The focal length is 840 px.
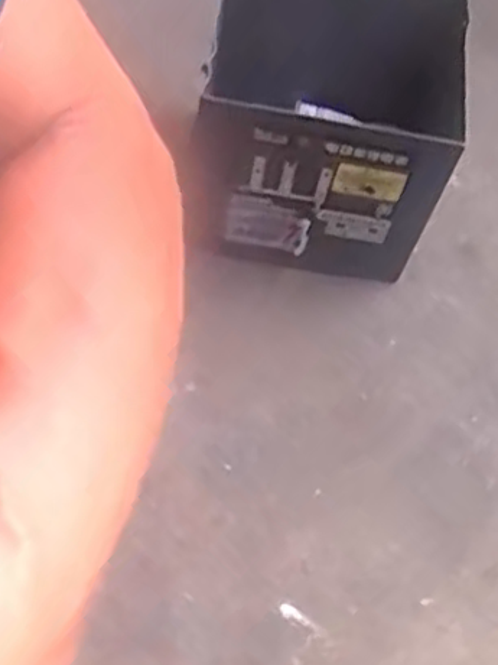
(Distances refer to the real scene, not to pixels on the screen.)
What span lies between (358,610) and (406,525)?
0.244ft

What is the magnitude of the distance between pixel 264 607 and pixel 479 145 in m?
0.493

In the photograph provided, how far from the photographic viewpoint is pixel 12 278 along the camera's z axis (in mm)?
227

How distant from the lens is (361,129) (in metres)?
0.604

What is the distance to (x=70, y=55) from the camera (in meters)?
0.266

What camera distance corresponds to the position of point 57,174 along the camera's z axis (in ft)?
0.812

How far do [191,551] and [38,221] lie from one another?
0.351 metres

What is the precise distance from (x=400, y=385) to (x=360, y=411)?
1.79 inches

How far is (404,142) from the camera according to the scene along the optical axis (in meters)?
0.605

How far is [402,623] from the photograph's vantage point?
55.0cm

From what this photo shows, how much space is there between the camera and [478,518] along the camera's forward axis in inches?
23.70

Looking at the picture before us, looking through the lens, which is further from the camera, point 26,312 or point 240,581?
point 240,581

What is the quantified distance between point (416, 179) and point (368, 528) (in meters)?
0.250

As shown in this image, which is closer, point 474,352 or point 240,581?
point 240,581

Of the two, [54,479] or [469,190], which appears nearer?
[54,479]

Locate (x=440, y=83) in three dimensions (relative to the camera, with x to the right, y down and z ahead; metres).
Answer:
(0.138, -0.177, 0.638)

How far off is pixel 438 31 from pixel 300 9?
0.343 ft

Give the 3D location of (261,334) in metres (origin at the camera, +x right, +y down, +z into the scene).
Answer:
(0.010, 0.003, 0.654)

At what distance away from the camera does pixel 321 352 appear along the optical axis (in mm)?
662

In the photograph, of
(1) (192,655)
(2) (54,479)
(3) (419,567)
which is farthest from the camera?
(3) (419,567)

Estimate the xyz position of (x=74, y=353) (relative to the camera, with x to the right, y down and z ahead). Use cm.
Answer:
(-4.7, 0.6, 22.6)

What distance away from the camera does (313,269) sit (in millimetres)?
711

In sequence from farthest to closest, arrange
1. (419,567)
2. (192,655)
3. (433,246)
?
1. (433,246)
2. (419,567)
3. (192,655)
